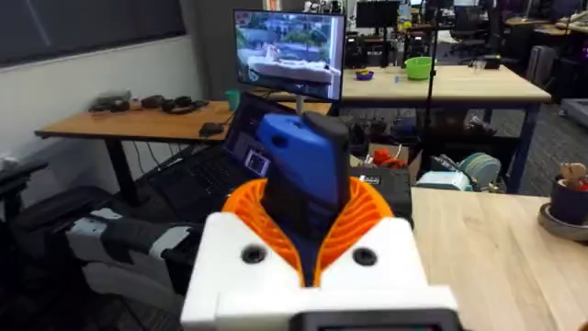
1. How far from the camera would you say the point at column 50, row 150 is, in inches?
81.1 inches, roughly.
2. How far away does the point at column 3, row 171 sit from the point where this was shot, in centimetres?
It's 181.1 centimetres away.
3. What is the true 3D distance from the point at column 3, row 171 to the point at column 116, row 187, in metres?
roughly 0.803 metres
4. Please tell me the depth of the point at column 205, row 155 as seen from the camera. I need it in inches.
Around 43.8 inches.
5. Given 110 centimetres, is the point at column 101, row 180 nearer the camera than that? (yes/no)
No
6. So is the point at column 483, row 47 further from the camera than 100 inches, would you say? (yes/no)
Yes
